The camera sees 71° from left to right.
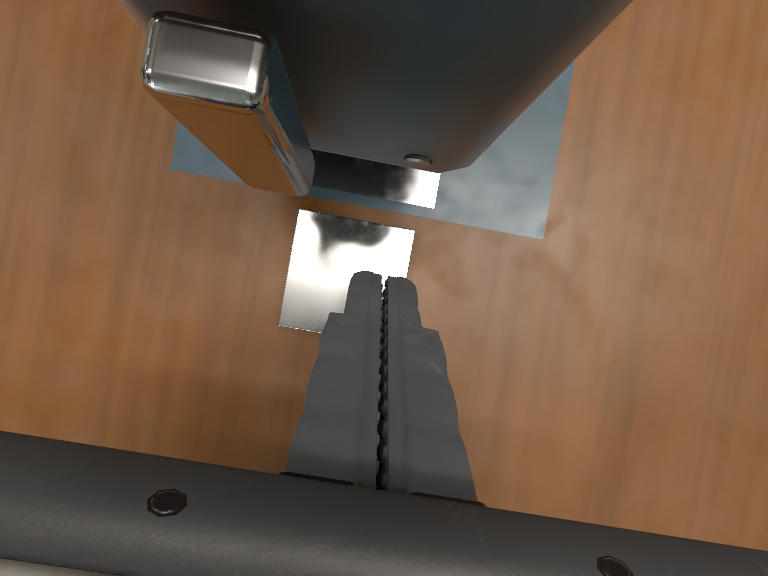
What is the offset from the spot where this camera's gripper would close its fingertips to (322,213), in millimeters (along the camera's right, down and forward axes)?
(-27, -41, 46)

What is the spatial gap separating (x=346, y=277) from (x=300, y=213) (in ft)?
0.121

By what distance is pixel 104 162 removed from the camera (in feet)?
0.821

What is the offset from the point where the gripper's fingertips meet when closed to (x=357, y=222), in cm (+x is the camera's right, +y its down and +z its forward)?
(-1.1, -3.7, 4.7)

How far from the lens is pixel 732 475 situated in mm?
268

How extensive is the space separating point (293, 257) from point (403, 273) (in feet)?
0.172

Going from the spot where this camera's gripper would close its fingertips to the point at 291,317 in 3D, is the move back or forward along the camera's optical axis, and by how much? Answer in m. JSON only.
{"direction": "forward", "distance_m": 0.046}

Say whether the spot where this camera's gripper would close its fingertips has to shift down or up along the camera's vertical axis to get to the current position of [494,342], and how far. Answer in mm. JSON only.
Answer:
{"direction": "down", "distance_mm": 21}

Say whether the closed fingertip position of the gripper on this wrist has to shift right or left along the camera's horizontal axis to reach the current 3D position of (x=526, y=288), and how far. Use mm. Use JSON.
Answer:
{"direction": "right", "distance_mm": 71}

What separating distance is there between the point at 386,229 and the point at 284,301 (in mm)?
59

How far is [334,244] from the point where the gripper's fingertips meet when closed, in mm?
58

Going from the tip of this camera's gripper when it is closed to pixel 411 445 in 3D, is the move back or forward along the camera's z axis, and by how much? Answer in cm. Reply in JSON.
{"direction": "back", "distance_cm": 10.3}

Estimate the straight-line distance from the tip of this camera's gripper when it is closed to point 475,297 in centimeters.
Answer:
7.0

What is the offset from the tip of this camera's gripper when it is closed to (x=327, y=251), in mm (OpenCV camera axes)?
(-25, -23, 46)

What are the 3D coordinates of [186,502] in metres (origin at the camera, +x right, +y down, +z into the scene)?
(-0.025, 0.027, 0.068)

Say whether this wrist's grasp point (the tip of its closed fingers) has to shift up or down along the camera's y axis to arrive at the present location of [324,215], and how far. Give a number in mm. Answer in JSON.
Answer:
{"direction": "up", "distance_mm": 40}

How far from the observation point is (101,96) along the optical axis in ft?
0.820

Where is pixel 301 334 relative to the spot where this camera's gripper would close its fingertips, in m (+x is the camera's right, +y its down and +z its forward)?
(-0.037, 0.016, 0.048)

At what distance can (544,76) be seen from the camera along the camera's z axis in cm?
9.0

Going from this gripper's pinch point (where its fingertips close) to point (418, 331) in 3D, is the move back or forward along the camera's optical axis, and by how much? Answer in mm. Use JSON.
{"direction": "back", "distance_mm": 50}
